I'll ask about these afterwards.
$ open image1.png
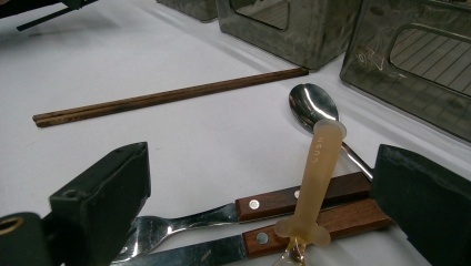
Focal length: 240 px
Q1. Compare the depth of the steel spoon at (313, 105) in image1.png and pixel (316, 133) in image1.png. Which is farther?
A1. The steel spoon at (313, 105) in image1.png

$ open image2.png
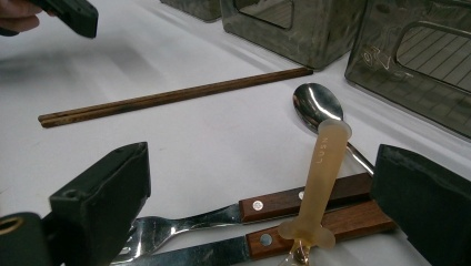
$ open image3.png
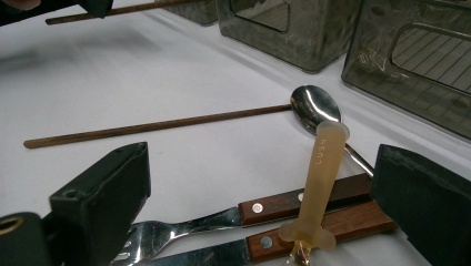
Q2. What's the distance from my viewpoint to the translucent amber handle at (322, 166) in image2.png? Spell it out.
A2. Thirteen centimetres

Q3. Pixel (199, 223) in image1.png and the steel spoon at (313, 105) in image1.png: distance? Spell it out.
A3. Eleven centimetres

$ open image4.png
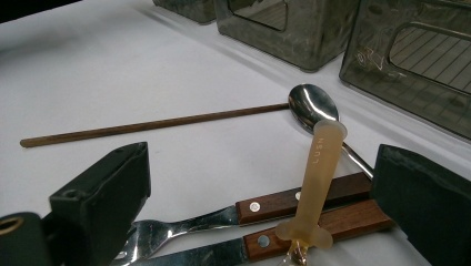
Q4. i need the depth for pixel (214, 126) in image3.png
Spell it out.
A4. Nineteen centimetres

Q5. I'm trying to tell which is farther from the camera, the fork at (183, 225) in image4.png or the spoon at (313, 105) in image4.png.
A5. The spoon

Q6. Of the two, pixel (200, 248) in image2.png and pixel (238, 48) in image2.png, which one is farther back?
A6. Pixel (238, 48) in image2.png

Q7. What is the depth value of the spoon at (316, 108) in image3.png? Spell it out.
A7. Seventeen centimetres

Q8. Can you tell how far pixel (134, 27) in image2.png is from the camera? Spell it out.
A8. Thirty-four centimetres

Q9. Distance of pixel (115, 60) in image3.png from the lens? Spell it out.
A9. Twenty-nine centimetres

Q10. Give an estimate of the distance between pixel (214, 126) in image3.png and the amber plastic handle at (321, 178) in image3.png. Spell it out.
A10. Nine centimetres

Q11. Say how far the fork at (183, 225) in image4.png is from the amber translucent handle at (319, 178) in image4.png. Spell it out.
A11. Eight centimetres

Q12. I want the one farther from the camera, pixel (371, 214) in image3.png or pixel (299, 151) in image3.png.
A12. Pixel (299, 151) in image3.png

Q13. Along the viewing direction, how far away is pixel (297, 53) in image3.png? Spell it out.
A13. Twenty-two centimetres

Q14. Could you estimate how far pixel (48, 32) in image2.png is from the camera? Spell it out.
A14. Thirty-seven centimetres

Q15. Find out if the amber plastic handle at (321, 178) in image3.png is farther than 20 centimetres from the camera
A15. No

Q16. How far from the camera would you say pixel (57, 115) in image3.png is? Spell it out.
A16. Twenty-three centimetres

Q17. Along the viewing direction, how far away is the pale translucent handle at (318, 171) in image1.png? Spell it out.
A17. Thirteen centimetres

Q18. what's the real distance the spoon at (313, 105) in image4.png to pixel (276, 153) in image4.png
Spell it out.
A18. Five centimetres

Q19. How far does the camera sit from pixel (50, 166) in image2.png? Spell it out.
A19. Eighteen centimetres

